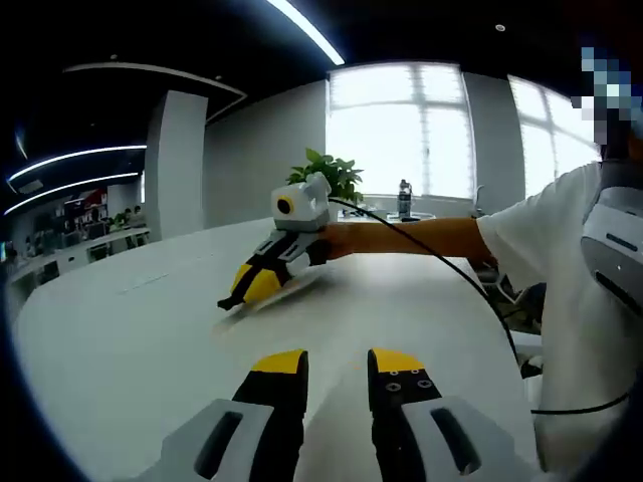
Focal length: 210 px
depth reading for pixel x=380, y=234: 1.1 feet
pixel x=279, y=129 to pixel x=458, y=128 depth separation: 2.6 feet
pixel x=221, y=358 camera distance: 0.5 feet
